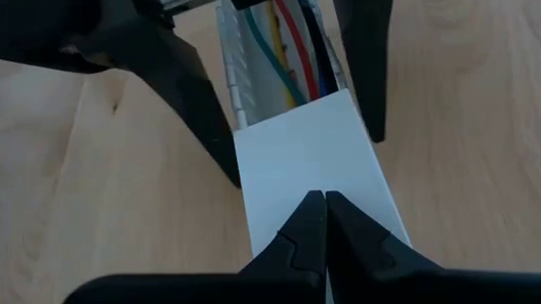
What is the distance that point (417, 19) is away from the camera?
15.8 centimetres

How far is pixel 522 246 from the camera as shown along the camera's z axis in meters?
0.114

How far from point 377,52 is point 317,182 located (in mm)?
50

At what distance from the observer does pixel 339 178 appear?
4.16 inches

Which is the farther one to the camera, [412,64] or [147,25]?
[412,64]

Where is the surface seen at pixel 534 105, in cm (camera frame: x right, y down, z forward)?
(10.6, -1.9, 12.7)

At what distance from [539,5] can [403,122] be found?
8.0cm

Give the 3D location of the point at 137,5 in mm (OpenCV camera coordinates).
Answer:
(-42, -47, 108)

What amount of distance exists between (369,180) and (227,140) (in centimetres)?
5.6

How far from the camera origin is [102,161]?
0.197m

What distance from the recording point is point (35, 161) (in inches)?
8.50

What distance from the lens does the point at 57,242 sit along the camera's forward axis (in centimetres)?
18.9

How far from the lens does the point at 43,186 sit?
206 millimetres

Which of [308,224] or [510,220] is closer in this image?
[308,224]

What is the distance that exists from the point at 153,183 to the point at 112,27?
0.304 ft

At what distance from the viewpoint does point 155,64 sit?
0.114 meters

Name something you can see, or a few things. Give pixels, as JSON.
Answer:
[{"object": "cables", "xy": [298, 41]}]

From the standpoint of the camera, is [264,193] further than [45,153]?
No
